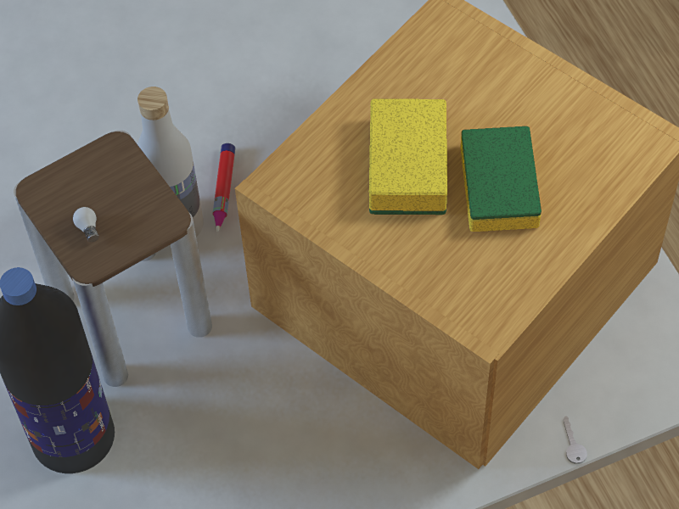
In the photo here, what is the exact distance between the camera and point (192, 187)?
1.79m

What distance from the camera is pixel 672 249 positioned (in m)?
2.77

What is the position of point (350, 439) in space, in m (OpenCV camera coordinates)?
(0.012, 0.193, 1.726)

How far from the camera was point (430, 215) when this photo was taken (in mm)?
1599

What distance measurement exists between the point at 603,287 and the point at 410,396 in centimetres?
22.6

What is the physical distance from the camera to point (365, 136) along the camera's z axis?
1.65m

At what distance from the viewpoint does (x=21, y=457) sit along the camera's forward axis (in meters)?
1.73

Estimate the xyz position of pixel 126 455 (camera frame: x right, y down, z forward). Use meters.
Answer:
(-0.221, 0.208, 1.723)

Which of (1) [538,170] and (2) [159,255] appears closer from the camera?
(1) [538,170]

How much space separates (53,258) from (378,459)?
399 millimetres

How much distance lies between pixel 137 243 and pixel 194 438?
240mm

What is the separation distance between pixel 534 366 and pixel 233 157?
18.54 inches

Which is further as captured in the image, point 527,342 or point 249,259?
point 249,259

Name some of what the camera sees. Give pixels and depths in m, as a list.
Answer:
- bulb (86, 223): 1.603 m
- sponge (500, 179): 1.585 m

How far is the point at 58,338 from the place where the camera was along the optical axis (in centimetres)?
151.6

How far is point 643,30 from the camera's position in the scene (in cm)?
302.4

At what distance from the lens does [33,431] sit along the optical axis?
1642 mm

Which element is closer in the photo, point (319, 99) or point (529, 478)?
point (529, 478)
